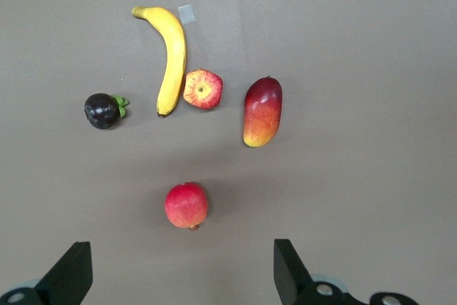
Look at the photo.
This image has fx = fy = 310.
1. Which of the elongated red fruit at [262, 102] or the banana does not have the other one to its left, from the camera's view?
the banana
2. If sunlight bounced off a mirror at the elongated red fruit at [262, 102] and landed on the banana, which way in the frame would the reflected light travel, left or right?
left
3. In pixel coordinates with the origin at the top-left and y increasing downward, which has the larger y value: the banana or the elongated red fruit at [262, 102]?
the elongated red fruit
